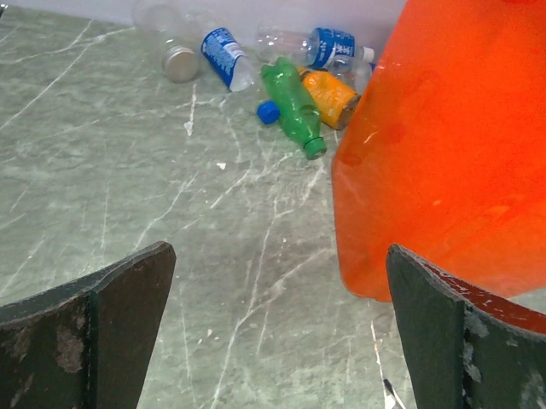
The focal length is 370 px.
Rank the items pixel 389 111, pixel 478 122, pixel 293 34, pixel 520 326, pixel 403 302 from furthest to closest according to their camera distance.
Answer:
pixel 293 34 → pixel 389 111 → pixel 478 122 → pixel 403 302 → pixel 520 326

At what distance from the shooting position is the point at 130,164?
0.482 meters

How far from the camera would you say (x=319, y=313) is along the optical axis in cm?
43.2

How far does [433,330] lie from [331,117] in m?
0.500

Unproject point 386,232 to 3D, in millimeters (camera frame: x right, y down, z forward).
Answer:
(113, 28, 361)

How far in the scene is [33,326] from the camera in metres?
0.072

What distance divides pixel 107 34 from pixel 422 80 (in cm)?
50.6

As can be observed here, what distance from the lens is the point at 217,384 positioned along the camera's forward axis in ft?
1.223

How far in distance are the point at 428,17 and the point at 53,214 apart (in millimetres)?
437

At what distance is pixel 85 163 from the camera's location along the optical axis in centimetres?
46.9

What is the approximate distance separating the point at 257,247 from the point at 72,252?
8.06 inches

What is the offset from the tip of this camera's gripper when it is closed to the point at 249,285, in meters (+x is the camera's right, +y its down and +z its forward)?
(-0.029, 0.076, 0.283)

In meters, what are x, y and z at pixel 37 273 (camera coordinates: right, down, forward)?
(-0.244, 0.071, 0.393)

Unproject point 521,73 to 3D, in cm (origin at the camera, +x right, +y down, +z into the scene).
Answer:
(14.0, -7.4, 19.8)

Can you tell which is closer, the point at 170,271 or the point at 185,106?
the point at 170,271

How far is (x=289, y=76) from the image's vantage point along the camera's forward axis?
55.4 cm

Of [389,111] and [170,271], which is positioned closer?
[170,271]

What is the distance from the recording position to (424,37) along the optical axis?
1.034ft

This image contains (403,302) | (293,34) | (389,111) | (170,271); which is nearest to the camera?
(403,302)

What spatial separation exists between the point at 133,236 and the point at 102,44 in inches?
13.16

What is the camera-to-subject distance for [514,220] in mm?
242

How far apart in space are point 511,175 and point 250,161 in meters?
0.358

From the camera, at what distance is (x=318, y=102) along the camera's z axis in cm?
56.6

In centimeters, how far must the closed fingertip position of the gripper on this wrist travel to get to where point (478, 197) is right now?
16.7

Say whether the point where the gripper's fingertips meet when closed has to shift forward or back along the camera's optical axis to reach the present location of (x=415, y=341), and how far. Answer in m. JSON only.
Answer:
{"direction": "back", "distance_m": 0.038}

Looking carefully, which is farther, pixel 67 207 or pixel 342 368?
pixel 67 207

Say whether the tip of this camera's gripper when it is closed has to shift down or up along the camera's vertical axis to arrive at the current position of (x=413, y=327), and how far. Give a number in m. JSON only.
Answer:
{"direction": "down", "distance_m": 0.020}
